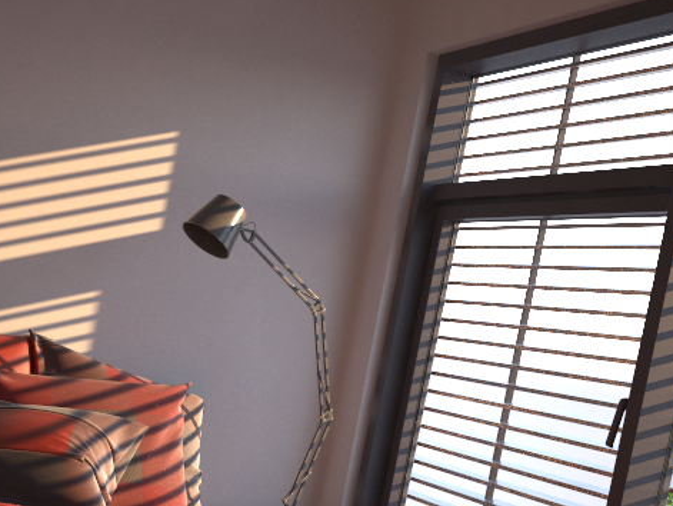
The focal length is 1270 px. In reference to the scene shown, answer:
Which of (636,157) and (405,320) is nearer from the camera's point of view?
(636,157)

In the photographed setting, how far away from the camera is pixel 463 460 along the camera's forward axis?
4.62m

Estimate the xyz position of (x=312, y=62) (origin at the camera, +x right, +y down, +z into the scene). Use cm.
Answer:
(-10, -73, 512)

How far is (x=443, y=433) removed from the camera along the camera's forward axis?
478 cm

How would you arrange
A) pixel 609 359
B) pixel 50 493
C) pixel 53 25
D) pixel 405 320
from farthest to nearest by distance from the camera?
pixel 405 320, pixel 53 25, pixel 609 359, pixel 50 493

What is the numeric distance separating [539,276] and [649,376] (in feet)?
2.75

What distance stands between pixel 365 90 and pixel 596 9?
3.93ft

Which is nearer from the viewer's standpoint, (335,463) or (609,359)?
(609,359)

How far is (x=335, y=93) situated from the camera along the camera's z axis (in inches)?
203

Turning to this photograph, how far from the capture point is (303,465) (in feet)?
15.3

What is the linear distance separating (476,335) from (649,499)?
1166 mm

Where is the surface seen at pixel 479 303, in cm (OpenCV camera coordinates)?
(52, 19, 475)

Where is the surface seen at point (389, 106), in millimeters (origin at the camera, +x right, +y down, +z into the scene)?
(204, -577, 5274)

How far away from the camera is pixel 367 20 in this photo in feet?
17.1

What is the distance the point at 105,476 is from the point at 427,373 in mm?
1629

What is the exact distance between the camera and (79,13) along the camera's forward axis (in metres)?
4.70

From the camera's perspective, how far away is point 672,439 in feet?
12.2

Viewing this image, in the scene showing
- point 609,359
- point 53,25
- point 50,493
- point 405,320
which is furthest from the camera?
point 405,320

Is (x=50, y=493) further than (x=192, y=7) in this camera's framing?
No

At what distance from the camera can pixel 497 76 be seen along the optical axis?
497cm

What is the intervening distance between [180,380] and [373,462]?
83cm

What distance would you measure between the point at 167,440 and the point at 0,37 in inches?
62.5

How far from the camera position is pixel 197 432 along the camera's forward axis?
4.62m
